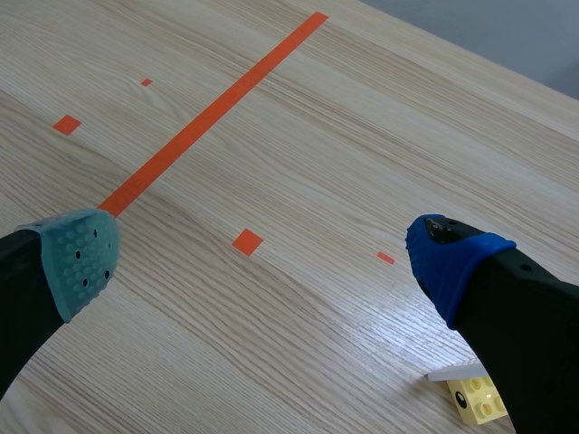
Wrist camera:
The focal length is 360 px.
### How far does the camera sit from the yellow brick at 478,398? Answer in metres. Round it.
0.25m

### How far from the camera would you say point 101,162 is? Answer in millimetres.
325mm

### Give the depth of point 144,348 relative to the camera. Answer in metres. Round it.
0.26m

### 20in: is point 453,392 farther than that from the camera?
No

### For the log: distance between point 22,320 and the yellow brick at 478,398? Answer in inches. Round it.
11in

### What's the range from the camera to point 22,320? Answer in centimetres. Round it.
8cm

